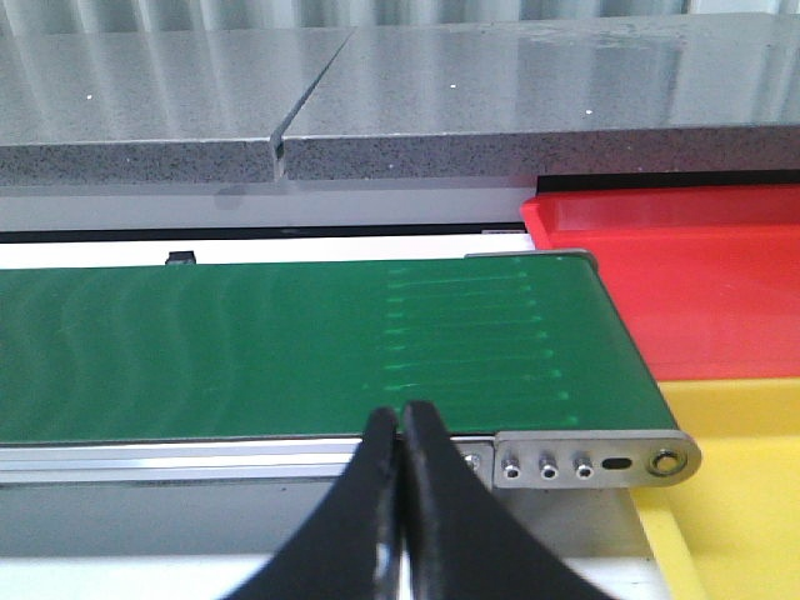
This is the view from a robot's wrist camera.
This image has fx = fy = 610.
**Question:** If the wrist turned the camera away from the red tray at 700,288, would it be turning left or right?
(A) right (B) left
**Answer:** B

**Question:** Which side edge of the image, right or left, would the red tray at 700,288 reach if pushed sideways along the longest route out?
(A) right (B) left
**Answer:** B

